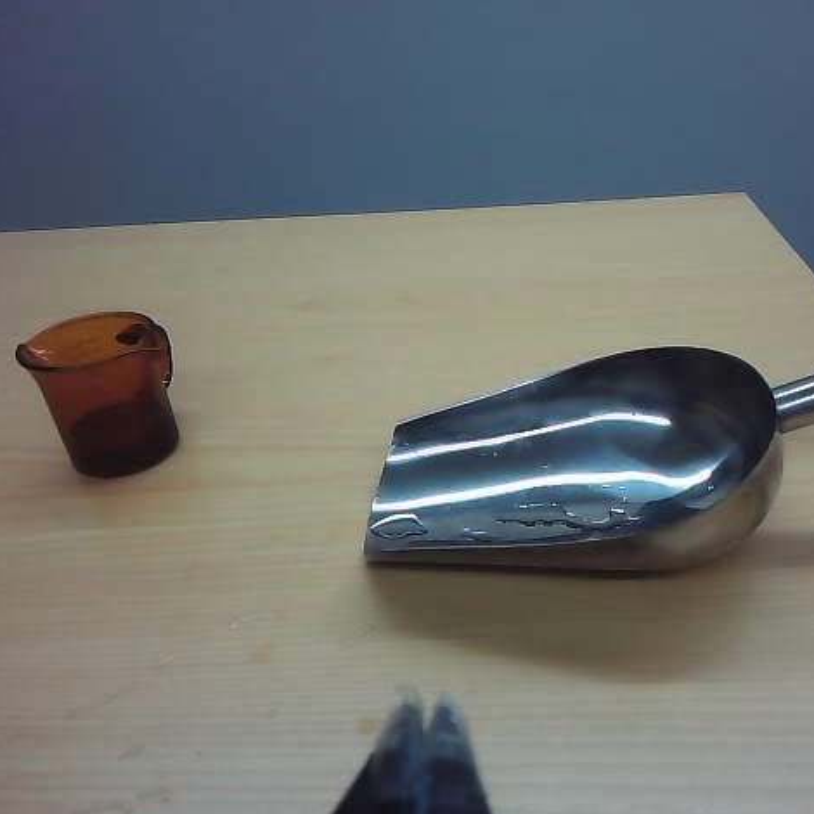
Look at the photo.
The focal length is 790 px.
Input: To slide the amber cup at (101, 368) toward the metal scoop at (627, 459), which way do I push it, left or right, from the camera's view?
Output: right
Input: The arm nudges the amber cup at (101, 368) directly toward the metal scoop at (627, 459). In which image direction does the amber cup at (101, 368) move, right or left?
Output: right
